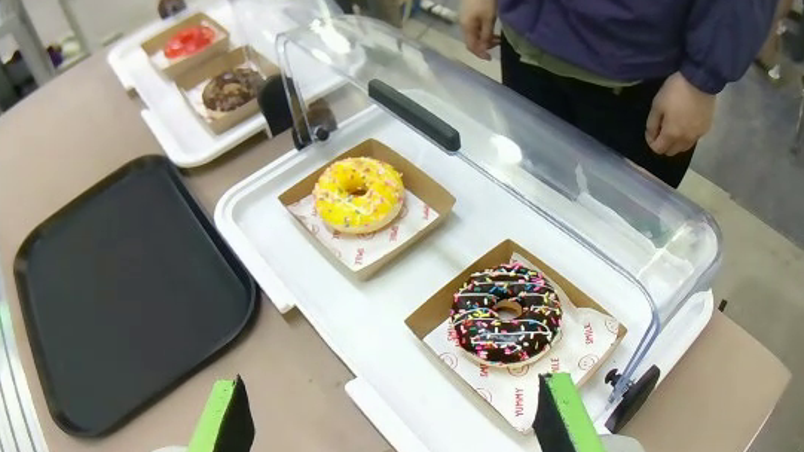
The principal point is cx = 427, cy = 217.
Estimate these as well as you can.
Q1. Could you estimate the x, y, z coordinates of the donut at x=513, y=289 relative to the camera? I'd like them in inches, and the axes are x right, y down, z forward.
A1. [2.9, 2.4, 17.6]

